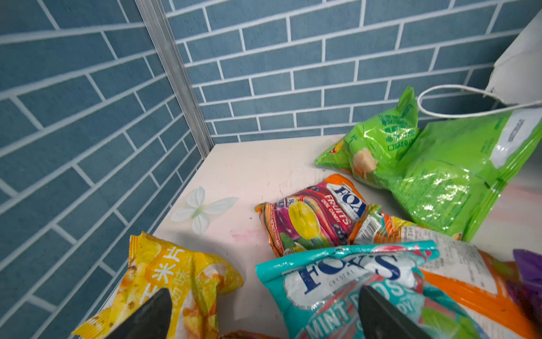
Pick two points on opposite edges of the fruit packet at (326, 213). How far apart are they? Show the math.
True span: about 12.6 cm
Edges: (269, 237), (363, 199)
Span in pixels = sqrt((363 - 269)^2 + (237 - 199)^2) = 101 px
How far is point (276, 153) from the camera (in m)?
0.41
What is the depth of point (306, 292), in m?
0.13
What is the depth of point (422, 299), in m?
0.10
